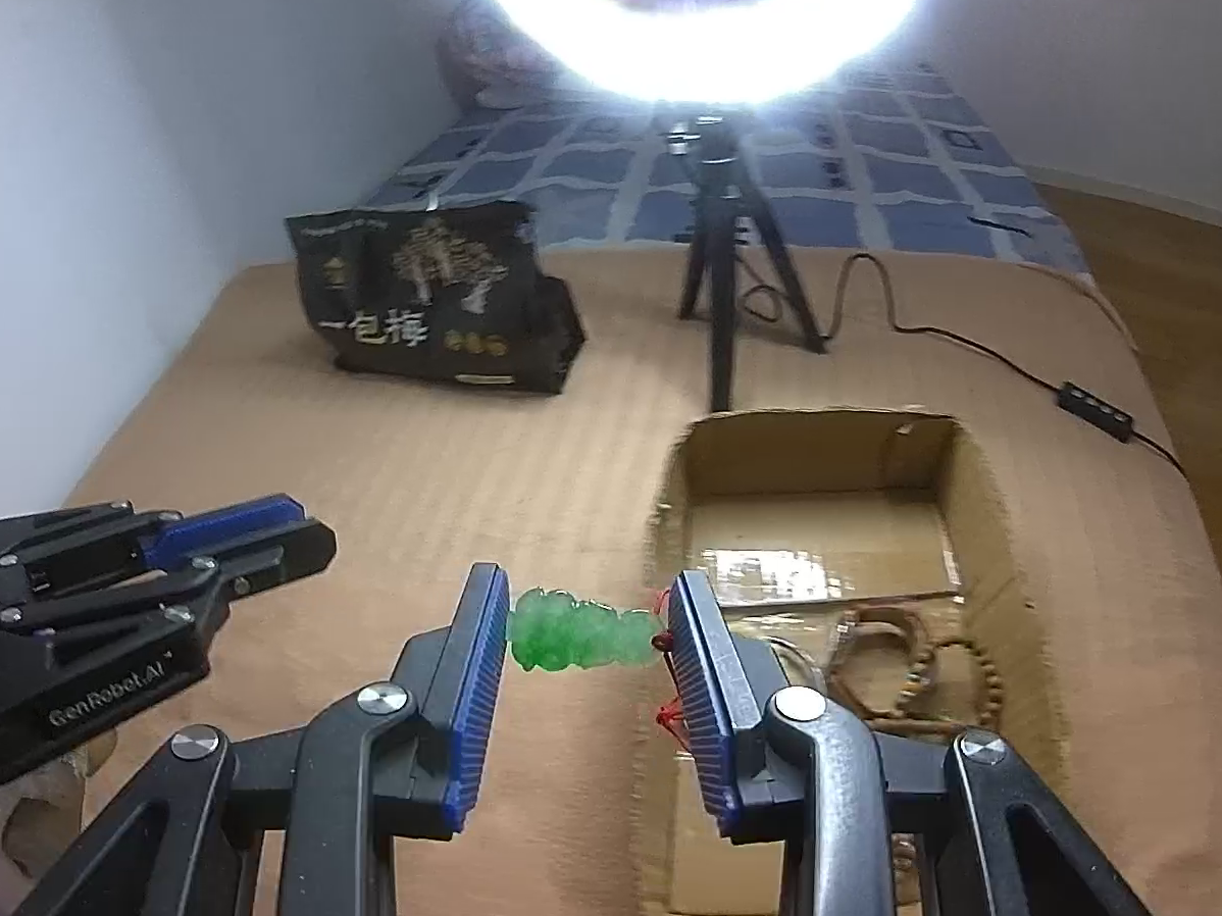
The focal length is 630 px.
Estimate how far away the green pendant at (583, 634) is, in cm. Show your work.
Real span ≈ 1.4 cm
Endpoints: (582, 669), (585, 599)
Apparent span = sqrt((585 - 582)^2 + (669 - 599)^2) = 70 px
Distance from the camera = focal length * real span / apparent span = 630 * 1.4 / 70 = 12.6 cm
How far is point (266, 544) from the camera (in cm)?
16.8
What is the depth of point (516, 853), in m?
0.243
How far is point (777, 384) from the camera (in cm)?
44.5
